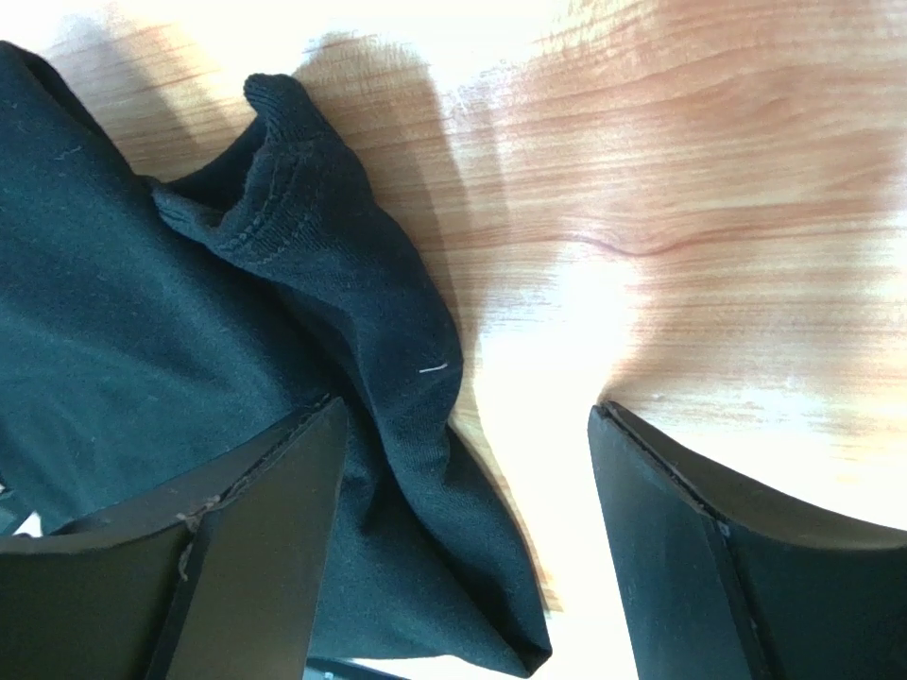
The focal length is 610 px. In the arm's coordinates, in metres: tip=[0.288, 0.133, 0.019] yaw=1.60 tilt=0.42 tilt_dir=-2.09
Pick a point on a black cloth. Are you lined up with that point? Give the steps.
Black cloth: pixel (123, 313)
Spot straight below the gripper: (483, 379)
Error right in the picture: about -0.089 m
Error up in the picture: about 0.017 m
Picture right, in the arm's axes = (cos(yaw), sin(yaw)) = (cos(1.60), sin(1.60)) = (-0.029, 1.000)
Picture up, in the arm's axes = (-sin(yaw), cos(yaw)) = (-1.000, -0.029)
Move = error right * picture right + error up * picture up = -0.089 * (-0.029, 1.000) + 0.017 * (-1.000, -0.029) = (-0.014, -0.089) m
Target = tip + move = (0.288, 0.133) + (-0.014, -0.089) = (0.274, 0.044) m
Distance to move = sqrt((-0.014)^2 + (-0.089)^2) = 0.090 m
Lined up (within 0.02 m)? 0.090 >= 0.02, so no
